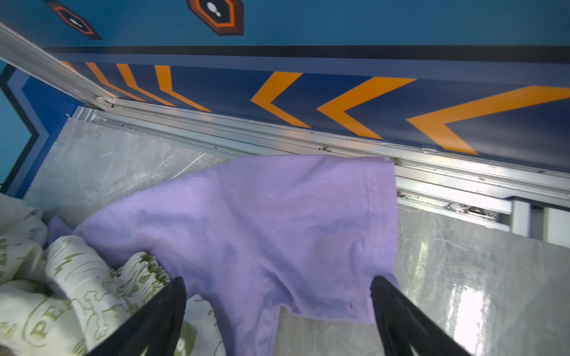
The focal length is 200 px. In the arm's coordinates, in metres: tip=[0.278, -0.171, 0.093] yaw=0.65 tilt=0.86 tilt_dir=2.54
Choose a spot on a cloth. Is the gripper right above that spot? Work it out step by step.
Cloth: at (274, 231)
Where the gripper would land: (308, 269)
Error right in the image ≈ -0.030 m
Error up in the image ≈ 0.028 m
Image right, in the arm's axes = (cos(yaw), sin(yaw)) = (cos(0.65), sin(0.65)) = (0.796, 0.605)
Image up, in the arm's axes = (-sin(yaw), cos(yaw)) = (-0.605, 0.796)
Move = error right × image right + error up × image up = -0.030 × (0.796, 0.605) + 0.028 × (-0.605, 0.796) = (-0.041, 0.004) m
Target = tip + move = (0.278, -0.171) + (-0.041, 0.004) = (0.237, -0.167) m
Distance to move = √((-0.041)² + 0.004²) = 0.041 m
Lined up (within 0.02 m)? 0.041 ≥ 0.02, so no
